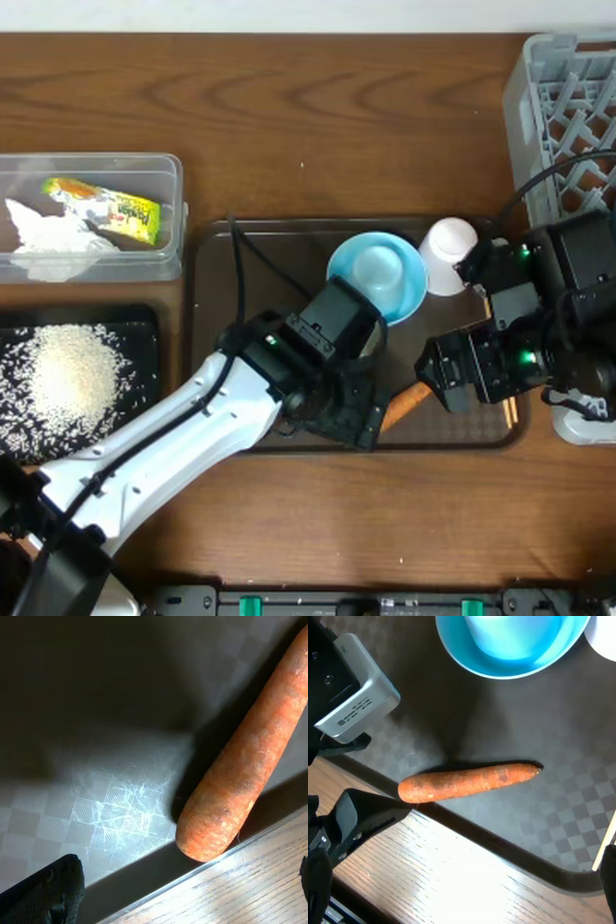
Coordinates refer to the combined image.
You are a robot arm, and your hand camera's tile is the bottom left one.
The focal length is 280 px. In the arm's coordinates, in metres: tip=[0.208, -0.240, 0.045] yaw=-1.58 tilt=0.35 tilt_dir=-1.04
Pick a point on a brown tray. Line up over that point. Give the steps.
Brown tray: at (19, 728)
Going straight down, the gripper lands at: (158, 808)
Offset right in the image ≈ -0.057 m
Offset up in the image ≈ 0.043 m
Image right, in the arm's axes = (cos(yaw), sin(yaw)) = (cos(-1.58), sin(-1.58)) = (-0.009, -1.000)
Image up, in the arm's axes = (-sin(yaw), cos(yaw)) = (1.000, -0.009)
Move = offset right * image right + offset up * image up = -0.057 * (-0.009, -1.000) + 0.043 * (1.000, -0.009) = (0.044, 0.057) m
New position = tip + move = (0.208, -0.240) + (0.044, 0.057) = (0.252, -0.183) m
Distance to move = sqrt(0.044^2 + 0.057^2) = 0.072 m
Lined up already (within 0.02 m)? 0.072 >= 0.02, so no
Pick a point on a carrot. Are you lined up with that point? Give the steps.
Carrot: at (258, 754)
Going straight down, the gripper lands at: (158, 808)
Offset right in the image ≈ 0.041 m
Offset up in the image ≈ 0.032 m
Image right, in the arm's axes = (cos(yaw), sin(yaw)) = (cos(-1.58), sin(-1.58)) = (-0.009, -1.000)
Image up, in the arm's axes = (-sin(yaw), cos(yaw)) = (1.000, -0.009)
Move = offset right * image right + offset up * image up = 0.041 * (-0.009, -1.000) + 0.032 * (1.000, -0.009) = (0.032, -0.041) m
New position = tip + move = (0.208, -0.240) + (0.032, -0.041) = (0.240, -0.281) m
Distance to move = sqrt(0.032^2 + (-0.041)^2) = 0.052 m
Lined up (within 0.02 m)? 0.052 >= 0.02, so no
